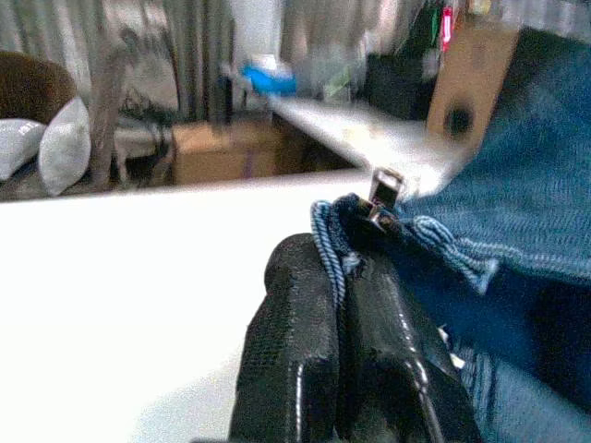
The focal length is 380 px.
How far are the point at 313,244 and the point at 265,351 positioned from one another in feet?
0.083

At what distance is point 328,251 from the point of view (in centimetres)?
7.4

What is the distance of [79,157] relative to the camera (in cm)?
109.4

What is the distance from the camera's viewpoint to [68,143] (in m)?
1.087

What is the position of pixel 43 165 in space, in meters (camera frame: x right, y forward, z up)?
(-0.748, 1.097, 0.180)

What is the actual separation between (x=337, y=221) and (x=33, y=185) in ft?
4.153

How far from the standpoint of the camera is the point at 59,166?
3.596 ft

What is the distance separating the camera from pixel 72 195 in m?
1.145

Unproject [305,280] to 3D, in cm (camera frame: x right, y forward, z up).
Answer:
(0.1, 6.8, -1.0)

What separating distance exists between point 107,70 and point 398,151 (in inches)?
34.60

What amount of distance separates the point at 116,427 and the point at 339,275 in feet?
1.043

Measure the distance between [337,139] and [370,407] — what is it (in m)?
0.955

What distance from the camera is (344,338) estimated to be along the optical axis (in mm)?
65

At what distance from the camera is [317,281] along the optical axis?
0.069m

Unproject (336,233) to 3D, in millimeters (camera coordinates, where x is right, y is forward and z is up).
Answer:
(8, 78, -1)

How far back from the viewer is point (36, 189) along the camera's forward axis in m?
1.083

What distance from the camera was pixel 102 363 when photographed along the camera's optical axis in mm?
353
